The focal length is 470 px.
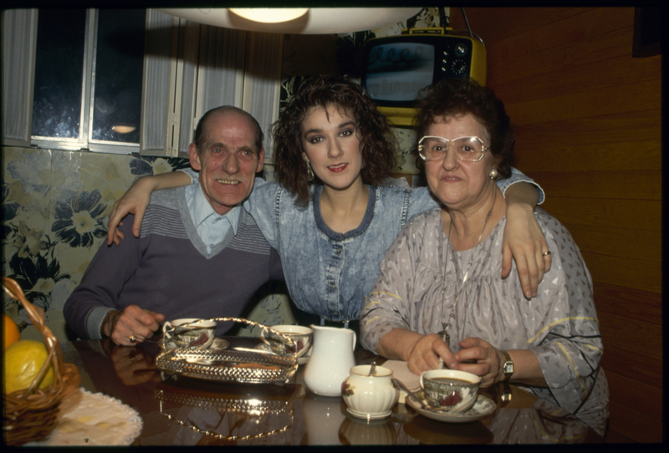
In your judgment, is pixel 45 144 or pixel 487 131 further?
pixel 45 144

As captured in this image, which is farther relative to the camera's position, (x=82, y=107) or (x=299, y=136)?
(x=82, y=107)

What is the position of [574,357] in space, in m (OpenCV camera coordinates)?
(0.65, 0.36, 1.29)

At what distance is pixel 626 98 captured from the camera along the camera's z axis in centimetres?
215

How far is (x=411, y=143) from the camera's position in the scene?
3.43 meters

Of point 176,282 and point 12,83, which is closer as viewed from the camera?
point 176,282

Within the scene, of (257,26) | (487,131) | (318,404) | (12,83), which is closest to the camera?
(318,404)

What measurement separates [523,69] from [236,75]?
1719 millimetres

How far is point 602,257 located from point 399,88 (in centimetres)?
146

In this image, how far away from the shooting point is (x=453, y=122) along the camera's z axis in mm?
1565

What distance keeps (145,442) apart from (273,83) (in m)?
2.57

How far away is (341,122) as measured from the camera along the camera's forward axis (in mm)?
1877

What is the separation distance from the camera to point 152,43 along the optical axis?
2.74 metres

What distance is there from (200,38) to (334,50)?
887mm

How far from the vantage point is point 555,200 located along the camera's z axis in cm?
251

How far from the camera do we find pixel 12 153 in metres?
2.47

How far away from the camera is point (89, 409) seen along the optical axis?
0.91 metres

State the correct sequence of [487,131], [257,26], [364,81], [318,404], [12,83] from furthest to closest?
[364,81] > [12,83] > [487,131] > [257,26] > [318,404]

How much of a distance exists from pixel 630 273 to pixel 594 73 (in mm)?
979

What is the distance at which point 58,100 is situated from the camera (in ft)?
8.59

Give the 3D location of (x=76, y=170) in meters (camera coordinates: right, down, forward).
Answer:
(-1.42, -0.31, 2.61)

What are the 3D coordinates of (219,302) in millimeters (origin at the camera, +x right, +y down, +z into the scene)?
(-473, 311, 1946)

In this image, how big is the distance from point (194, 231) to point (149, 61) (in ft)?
4.40
